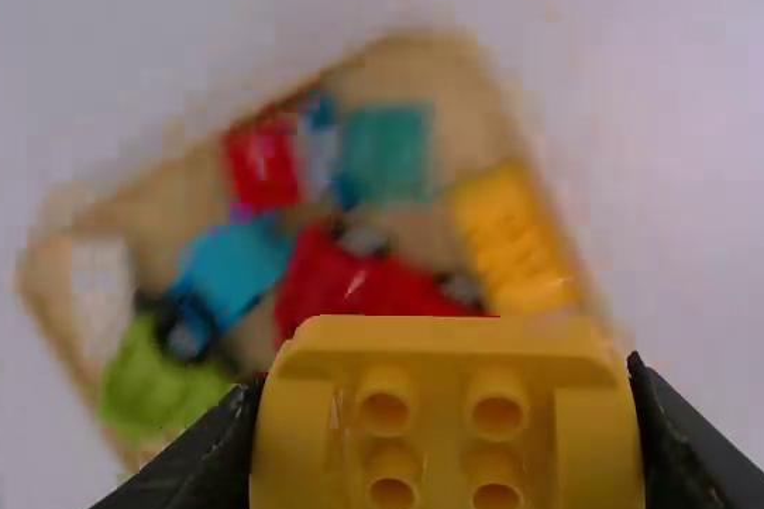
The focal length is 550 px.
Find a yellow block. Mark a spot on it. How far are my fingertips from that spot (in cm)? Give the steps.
Where the fingertips would meet: pixel (425, 408), depth ≈ 9.5 cm
Yellow block: pixel (408, 429), depth ≈ 7.3 cm
Forward = object depth - fingertip depth = 7.3 - 9.5 = -2.2 cm
Right of the fingertips ≈ -0.2 cm
Down from the fingertips ≈ -0.5 cm
Total distance = √(forward² + right² + down²) = √((-2.2)² + (-0.2)² + (-0.5)²) = 2.3 cm
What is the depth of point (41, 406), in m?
0.325
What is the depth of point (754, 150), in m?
0.210
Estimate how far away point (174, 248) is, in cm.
27.5
